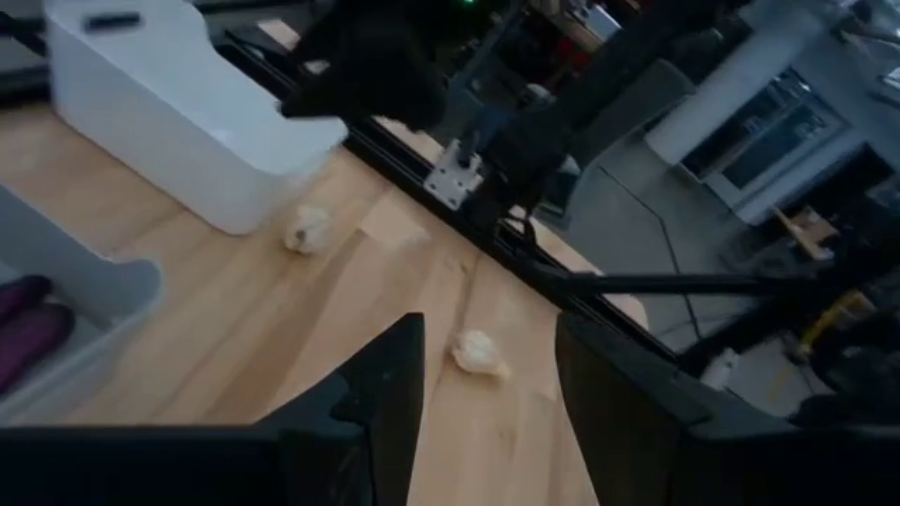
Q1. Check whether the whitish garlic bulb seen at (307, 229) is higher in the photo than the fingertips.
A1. Yes.

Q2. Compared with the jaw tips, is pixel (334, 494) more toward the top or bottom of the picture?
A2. Pixel (334, 494) is nearer the bottom of the picture than the jaw tips.

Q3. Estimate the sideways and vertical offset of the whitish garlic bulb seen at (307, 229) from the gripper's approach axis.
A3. Move the gripper 135 mm left and 53 mm down.

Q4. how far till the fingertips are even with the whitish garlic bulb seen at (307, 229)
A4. Roughly 273 mm ahead of the tips.

